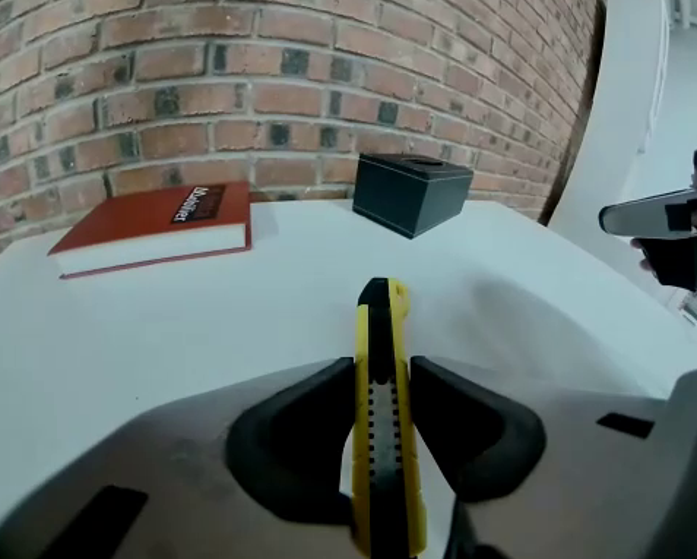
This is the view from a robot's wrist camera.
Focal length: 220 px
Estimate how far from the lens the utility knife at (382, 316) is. 123mm
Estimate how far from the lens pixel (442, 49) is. 266mm
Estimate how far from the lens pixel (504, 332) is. 178mm
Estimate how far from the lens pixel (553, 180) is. 676mm
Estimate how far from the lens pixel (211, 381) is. 131mm
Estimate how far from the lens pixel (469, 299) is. 211mm
